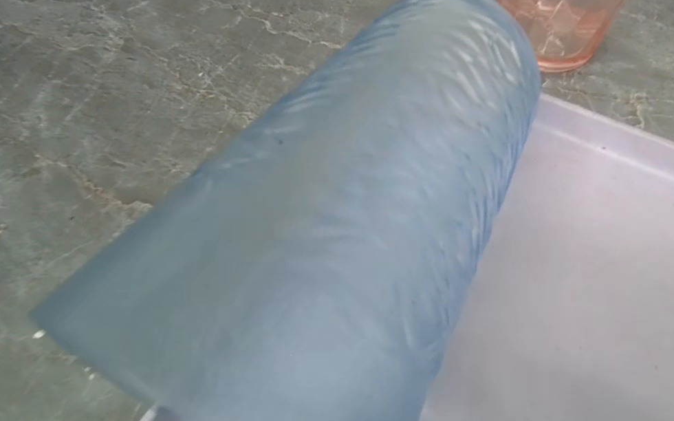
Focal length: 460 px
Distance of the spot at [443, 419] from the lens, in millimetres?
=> 140 millimetres or so.
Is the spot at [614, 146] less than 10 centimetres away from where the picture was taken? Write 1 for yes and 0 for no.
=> 0
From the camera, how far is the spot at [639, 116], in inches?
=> 7.8 inches from the camera.
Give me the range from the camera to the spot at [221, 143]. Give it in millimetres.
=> Somewhere near 219 millimetres.
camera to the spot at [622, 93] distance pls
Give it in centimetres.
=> 20.7 centimetres or so.
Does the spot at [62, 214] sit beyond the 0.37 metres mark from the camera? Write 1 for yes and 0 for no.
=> 0
